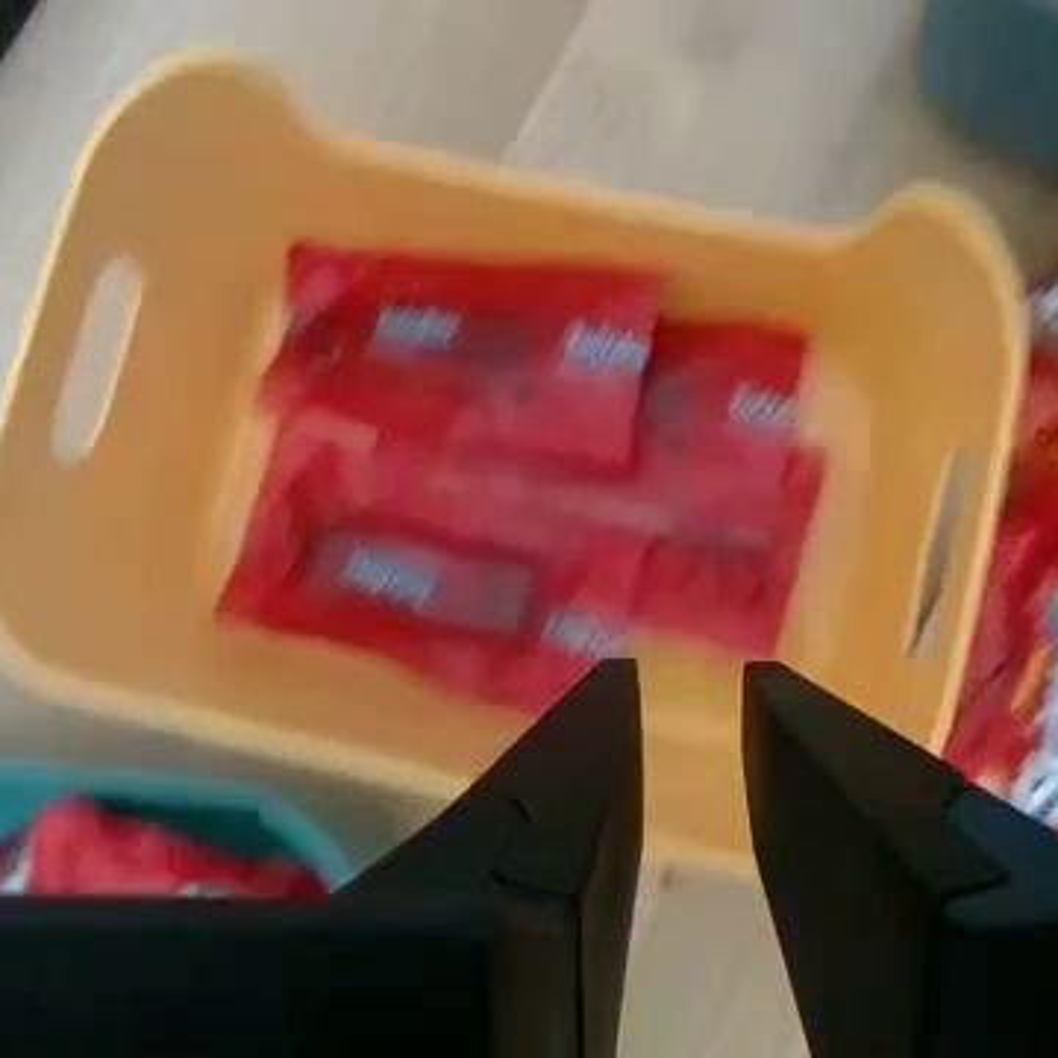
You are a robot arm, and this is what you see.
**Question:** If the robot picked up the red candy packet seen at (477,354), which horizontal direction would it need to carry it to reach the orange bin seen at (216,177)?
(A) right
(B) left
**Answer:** (B)

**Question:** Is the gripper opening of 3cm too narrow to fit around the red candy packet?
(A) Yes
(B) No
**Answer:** (A)

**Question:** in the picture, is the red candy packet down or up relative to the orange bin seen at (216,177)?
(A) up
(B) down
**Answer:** (B)

